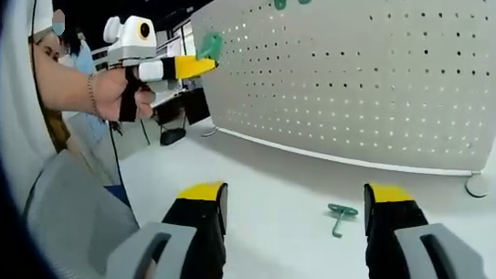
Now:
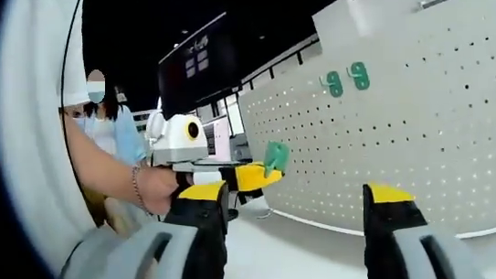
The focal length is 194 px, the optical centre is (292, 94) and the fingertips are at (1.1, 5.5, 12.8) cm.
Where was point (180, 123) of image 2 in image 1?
[133, 23]
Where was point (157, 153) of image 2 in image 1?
[110, 54]
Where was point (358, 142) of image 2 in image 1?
[299, 54]
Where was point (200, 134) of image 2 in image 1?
[150, 35]
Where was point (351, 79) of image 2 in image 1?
out of view
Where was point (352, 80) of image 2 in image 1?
out of view
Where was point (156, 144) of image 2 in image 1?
[111, 47]
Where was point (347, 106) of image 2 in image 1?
[289, 18]
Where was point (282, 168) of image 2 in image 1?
[216, 57]
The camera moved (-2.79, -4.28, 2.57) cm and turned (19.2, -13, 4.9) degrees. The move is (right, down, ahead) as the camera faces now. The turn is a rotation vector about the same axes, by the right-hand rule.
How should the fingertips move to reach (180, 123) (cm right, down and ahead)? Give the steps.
Match in image 1: (133, 23)
Lens distortion: too large to triangulate
Depth: about 22.1 cm
Right of the camera: about -14.6 cm
Down from the camera: about 3.9 cm
From the fingertips = (right, down, depth) - fingertips = (-14.6, 3.9, 22.1) - (1.1, 5.5, 12.8) = (-15.7, -1.6, 9.3) cm
If I closed now, would that point be between the fingertips? no
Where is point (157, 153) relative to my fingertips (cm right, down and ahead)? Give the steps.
Match in image 1: (110, 54)
Lens distortion: too large to triangulate
Depth: about 19.8 cm
Right of the camera: about -17.5 cm
Down from the camera: about 7.6 cm
From the fingertips = (right, down, depth) - fingertips = (-17.5, 7.6, 19.8) - (1.1, 5.5, 12.8) = (-18.6, 2.1, 7.0) cm
If I closed now, would that point be between the fingertips? no
